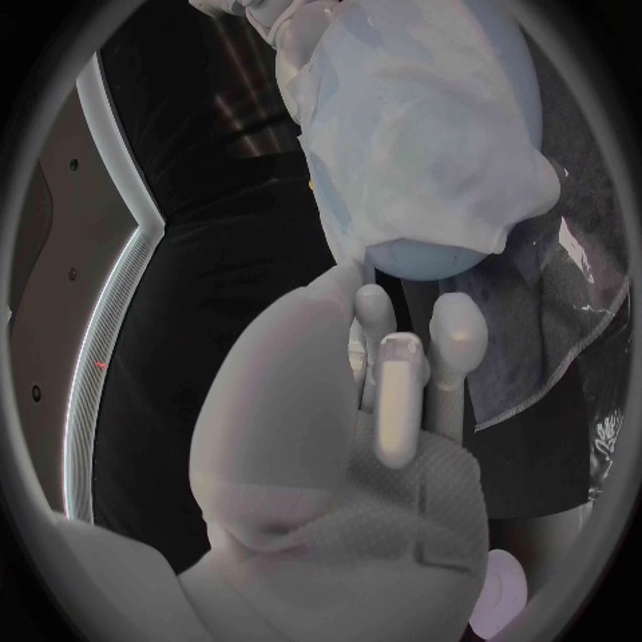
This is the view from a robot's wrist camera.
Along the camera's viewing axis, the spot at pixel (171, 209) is 106.7 cm out.
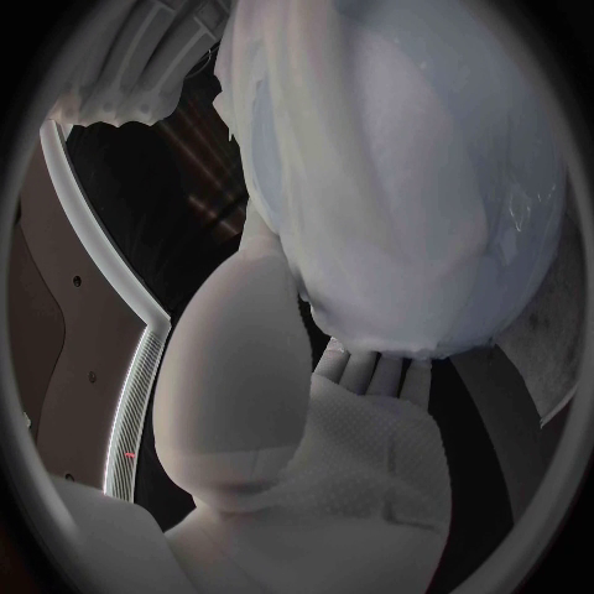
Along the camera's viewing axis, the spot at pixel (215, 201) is 97.5 cm out.
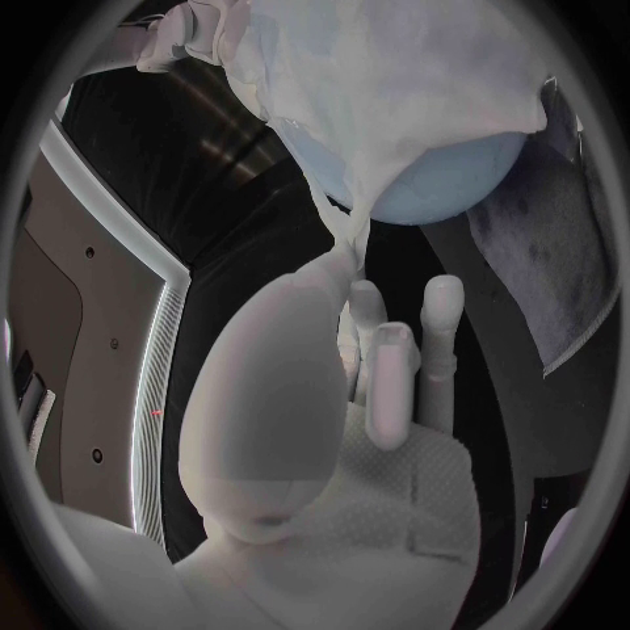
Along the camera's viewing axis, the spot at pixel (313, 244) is 83.2 cm out.
